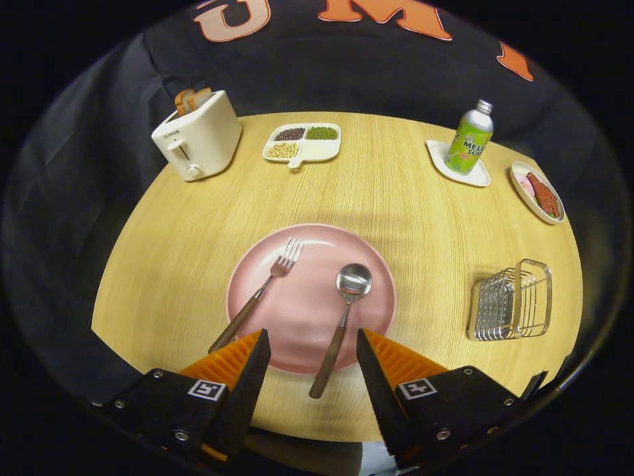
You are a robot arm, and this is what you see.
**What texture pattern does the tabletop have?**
Woodgrain

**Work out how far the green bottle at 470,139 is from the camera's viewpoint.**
Its depth is about 27.1 centimetres.

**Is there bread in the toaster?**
Yes, there is.

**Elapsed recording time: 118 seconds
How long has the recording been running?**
The recording has been running for 118 seconds.

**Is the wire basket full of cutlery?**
No, the wire basket looks empty.

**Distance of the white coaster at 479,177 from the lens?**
34.4 centimetres.

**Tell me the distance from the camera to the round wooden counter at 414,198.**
I'd say 33.7 centimetres.

